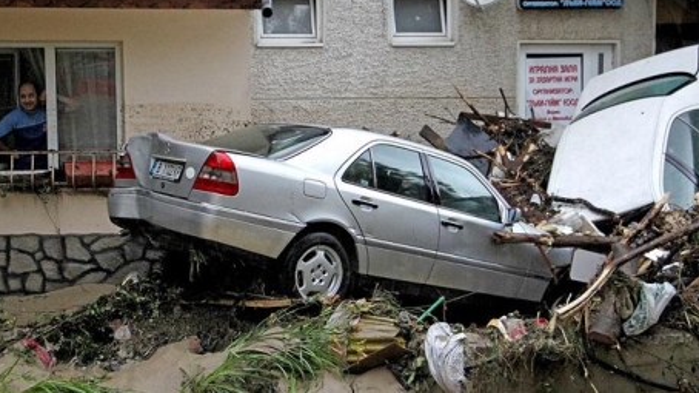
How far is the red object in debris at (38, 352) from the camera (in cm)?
726.6
